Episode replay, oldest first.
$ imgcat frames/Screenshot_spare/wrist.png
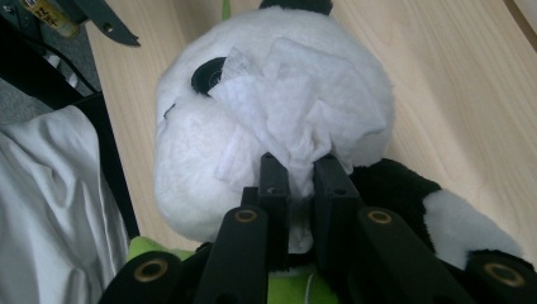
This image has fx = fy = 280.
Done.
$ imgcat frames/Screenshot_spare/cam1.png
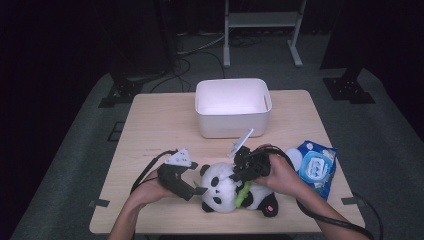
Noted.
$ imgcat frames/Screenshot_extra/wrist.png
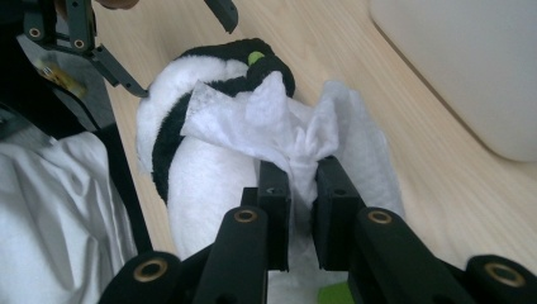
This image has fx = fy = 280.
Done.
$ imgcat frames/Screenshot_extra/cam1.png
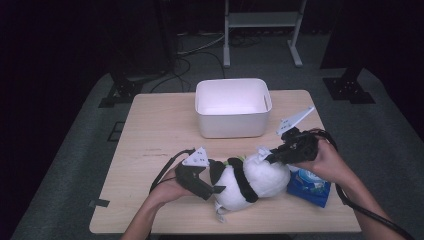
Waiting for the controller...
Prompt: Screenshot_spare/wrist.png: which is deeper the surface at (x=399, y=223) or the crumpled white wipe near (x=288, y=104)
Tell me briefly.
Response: The more distant is the crumpled white wipe near (x=288, y=104).

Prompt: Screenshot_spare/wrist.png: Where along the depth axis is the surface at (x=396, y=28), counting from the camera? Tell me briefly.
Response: 219 mm from the camera.

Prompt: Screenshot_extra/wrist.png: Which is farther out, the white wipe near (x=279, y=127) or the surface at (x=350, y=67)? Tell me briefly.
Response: The more distant is the surface at (x=350, y=67).

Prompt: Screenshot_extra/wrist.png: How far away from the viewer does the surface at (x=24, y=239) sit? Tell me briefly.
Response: It's about 278 mm away.

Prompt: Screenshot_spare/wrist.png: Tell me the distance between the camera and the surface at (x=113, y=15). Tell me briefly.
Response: The surface at (x=113, y=15) sits about 102 mm away.

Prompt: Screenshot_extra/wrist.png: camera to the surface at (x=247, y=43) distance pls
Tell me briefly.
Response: Somewhere near 222 mm.

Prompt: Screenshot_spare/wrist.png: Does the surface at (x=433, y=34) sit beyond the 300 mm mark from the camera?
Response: No

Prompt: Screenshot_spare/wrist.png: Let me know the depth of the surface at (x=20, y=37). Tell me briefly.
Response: It's 358 mm away.

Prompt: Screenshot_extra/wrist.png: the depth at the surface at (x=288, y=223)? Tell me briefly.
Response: The depth is 79 mm.

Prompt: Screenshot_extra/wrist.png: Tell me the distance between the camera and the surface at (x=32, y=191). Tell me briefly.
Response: The depth is 329 mm.

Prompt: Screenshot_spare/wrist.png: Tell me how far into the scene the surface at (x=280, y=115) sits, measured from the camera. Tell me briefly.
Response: 92 mm from the camera.

